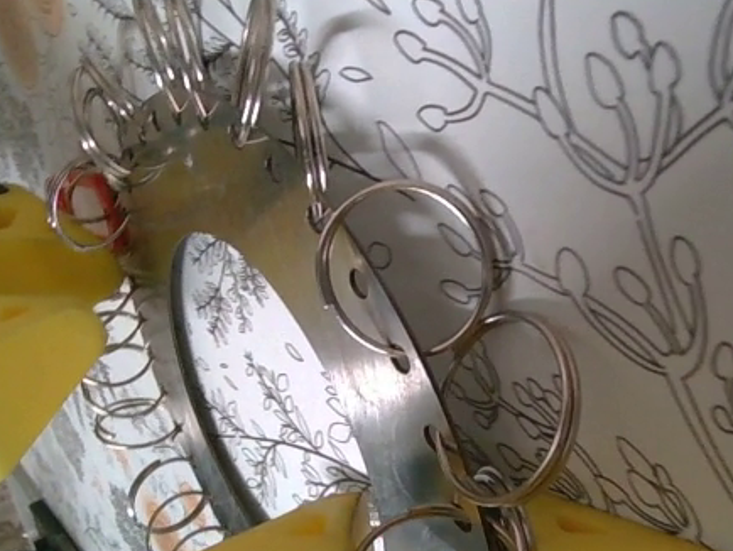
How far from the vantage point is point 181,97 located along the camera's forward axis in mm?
134

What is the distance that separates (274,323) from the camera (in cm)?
13.5

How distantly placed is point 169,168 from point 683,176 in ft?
0.374

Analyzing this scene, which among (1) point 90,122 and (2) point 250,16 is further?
(1) point 90,122

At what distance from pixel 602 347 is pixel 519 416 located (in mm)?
19

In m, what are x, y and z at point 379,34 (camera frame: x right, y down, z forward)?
(0.002, -0.031, 0.086)

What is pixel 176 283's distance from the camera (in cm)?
16.7

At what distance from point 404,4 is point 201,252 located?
8.7 cm

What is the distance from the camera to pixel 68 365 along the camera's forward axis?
153 mm

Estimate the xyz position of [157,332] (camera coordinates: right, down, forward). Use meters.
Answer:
(-0.056, 0.015, 0.186)

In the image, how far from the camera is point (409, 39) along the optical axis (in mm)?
81

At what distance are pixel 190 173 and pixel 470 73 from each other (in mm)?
81

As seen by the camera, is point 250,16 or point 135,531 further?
point 135,531

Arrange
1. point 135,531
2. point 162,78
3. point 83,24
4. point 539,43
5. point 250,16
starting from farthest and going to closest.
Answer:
point 135,531 > point 83,24 > point 162,78 > point 250,16 > point 539,43

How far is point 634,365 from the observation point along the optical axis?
2.74 inches

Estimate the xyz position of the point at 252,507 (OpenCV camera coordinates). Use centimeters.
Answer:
(-3.0, 6.1, 17.7)

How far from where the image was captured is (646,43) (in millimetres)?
58

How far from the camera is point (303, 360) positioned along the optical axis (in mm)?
130

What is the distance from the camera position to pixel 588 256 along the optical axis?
0.230ft

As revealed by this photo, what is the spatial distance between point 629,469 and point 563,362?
1.4cm

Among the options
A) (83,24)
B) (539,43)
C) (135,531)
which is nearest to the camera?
(539,43)

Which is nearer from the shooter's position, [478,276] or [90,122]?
[478,276]

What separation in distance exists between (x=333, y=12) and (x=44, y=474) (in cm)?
50.5
